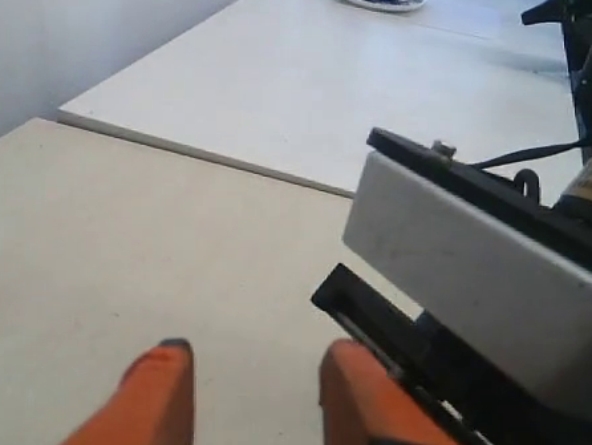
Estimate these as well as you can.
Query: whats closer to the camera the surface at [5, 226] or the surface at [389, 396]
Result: the surface at [389, 396]
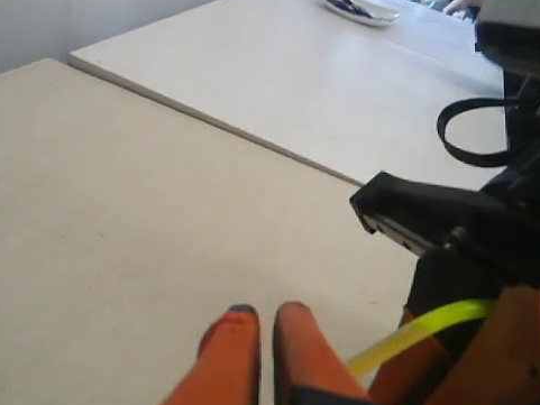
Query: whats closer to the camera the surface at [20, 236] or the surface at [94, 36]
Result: the surface at [20, 236]
